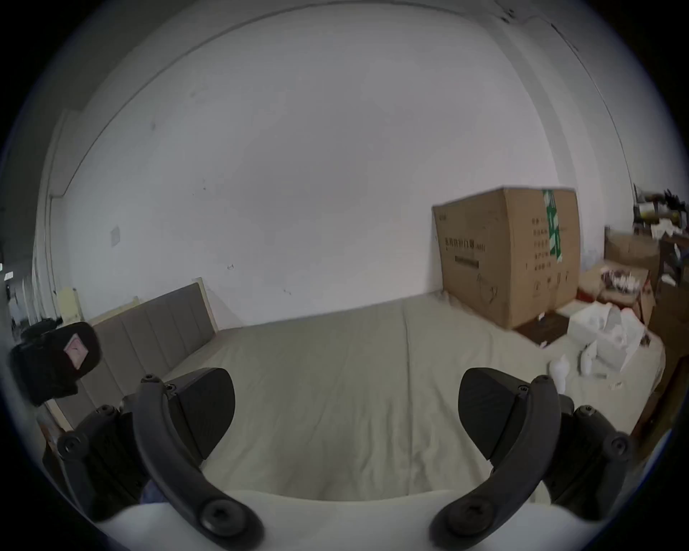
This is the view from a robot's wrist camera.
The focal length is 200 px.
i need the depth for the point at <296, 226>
110.8 centimetres.
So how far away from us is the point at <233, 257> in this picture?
113.5 centimetres.
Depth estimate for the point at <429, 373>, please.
50.5 centimetres.
